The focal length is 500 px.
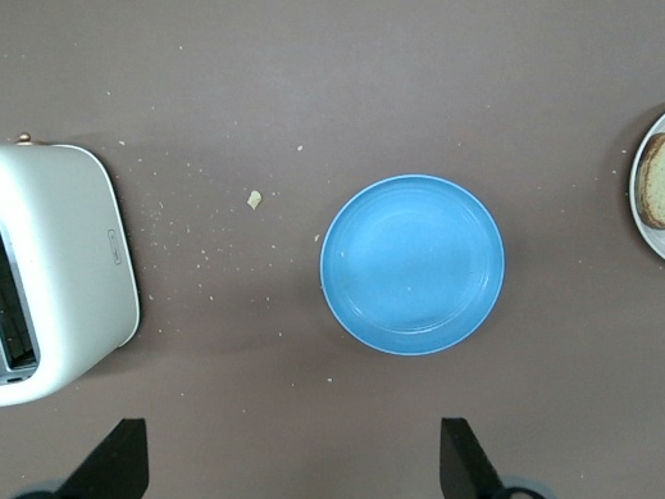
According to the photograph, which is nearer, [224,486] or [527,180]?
[527,180]

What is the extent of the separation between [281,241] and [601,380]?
15.90 inches

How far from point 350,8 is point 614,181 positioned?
0.340 meters

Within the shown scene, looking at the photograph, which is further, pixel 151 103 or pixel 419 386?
pixel 419 386

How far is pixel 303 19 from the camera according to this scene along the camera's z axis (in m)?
0.513

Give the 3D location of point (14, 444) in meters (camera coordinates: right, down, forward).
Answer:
(-0.389, 0.238, 0.602)

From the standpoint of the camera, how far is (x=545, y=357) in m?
0.575

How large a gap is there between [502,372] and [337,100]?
14.22 inches

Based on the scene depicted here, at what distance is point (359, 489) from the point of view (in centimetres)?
60.7

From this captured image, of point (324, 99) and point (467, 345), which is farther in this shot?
point (467, 345)

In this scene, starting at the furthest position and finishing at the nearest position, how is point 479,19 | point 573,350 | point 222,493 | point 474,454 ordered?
1. point 222,493
2. point 573,350
3. point 479,19
4. point 474,454

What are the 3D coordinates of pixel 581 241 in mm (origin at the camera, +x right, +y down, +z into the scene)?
(276, -9, 552)

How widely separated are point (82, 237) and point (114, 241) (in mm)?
63

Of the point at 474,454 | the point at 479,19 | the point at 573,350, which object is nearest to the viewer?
the point at 474,454

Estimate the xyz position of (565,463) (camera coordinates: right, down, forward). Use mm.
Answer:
(279, 256, 598)

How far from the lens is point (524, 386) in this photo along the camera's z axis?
0.582 m

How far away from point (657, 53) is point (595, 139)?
10.6 cm

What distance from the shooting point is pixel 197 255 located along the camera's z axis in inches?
22.01

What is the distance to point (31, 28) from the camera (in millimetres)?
517

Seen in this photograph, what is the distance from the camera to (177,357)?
22.84 inches

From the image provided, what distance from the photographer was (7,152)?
40.0 cm

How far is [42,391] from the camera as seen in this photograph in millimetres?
418

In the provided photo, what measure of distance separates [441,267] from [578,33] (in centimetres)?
28.3
